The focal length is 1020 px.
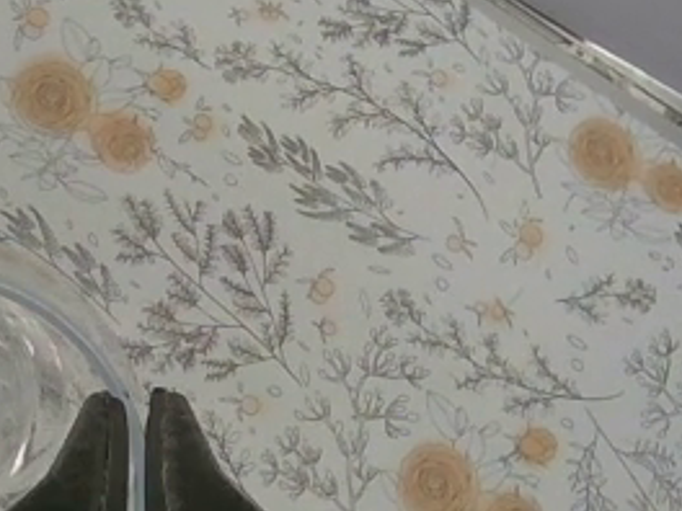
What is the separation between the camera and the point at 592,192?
22.19 inches

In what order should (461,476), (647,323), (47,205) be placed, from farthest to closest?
(647,323) → (461,476) → (47,205)

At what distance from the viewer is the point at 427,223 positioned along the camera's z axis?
0.528 m

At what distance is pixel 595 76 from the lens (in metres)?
0.587

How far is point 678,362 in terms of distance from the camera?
1.811 feet

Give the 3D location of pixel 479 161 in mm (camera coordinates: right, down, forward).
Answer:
(69, -48, 547)

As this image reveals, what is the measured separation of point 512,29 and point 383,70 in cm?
8.2

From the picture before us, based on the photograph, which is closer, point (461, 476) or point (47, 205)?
point (47, 205)

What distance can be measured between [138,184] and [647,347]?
10.66 inches

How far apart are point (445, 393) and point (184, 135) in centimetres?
17.8

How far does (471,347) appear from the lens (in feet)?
1.698

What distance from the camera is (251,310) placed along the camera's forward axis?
1.592 feet

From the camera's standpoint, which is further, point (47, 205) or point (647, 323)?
point (647, 323)

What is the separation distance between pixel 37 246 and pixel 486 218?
228mm

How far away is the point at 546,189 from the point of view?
1.821 ft

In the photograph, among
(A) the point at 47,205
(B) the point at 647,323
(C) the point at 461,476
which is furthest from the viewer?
(B) the point at 647,323

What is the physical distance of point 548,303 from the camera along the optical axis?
0.537 meters

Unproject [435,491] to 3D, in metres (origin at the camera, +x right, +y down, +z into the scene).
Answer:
(0.043, 0.112, 0.491)

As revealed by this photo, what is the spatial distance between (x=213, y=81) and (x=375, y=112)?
86mm

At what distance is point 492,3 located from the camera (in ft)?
1.901

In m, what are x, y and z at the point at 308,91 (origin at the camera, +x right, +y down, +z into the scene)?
(-0.018, -0.083, 0.526)

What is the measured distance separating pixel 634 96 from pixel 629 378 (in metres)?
0.157
